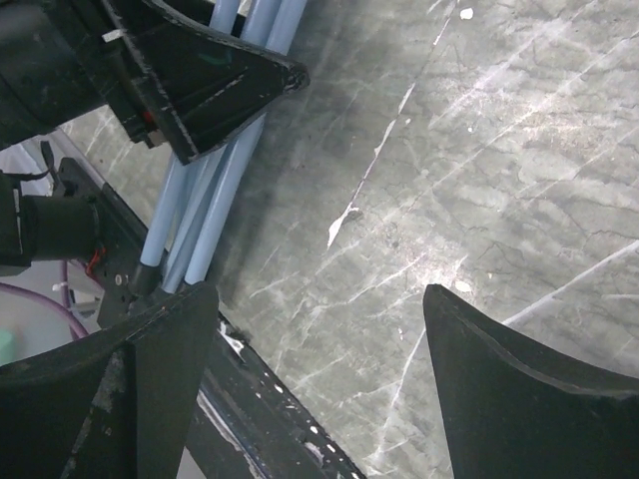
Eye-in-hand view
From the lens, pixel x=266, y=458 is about 0.311m away.
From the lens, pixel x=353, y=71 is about 0.265m away.
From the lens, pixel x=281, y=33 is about 0.253m away.
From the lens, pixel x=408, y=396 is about 0.244m away.
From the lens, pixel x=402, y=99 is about 0.244m away.
